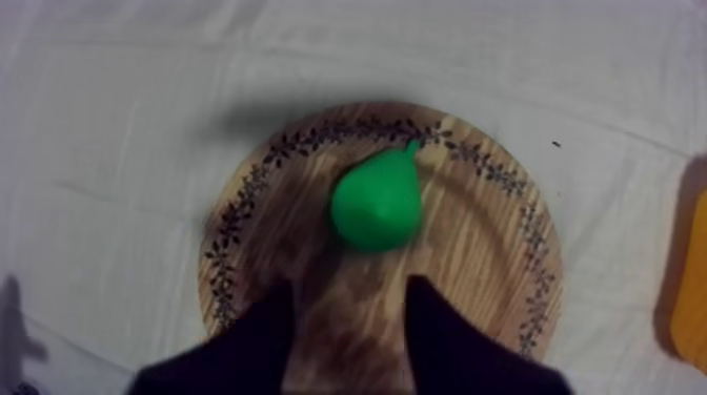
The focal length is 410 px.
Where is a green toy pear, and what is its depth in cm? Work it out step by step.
Location: (376, 200)
Opposite edges: (373, 155), (377, 251)
Apparent span = sqrt((377 - 373)**2 + (251 - 155)**2) = 96 px
True span ~ 6.9 cm
Depth = focal length * true span / apparent span = 410 * 6.9 / 96 = 29.5 cm
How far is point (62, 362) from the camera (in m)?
0.33
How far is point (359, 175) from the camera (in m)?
0.28
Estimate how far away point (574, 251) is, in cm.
32.8
